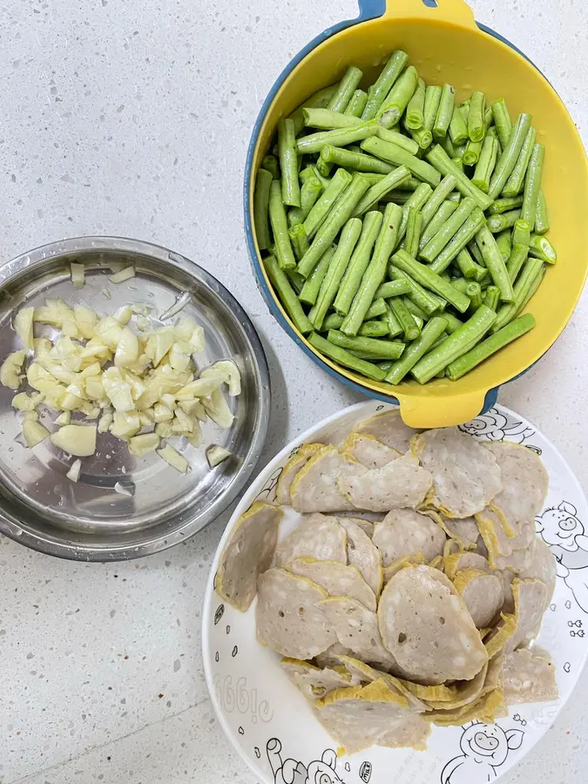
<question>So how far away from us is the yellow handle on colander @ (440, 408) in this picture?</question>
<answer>The camera depth at the yellow handle on colander @ (440, 408) is 441mm.</answer>
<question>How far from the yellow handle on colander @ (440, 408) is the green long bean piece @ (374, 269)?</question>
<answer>Taking depth into account, the green long bean piece @ (374, 269) and the yellow handle on colander @ (440, 408) are 81mm apart.</answer>
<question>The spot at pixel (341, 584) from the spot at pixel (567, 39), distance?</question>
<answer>The spot at pixel (567, 39) lies at a distance from the spot at pixel (341, 584) of about 361mm.</answer>
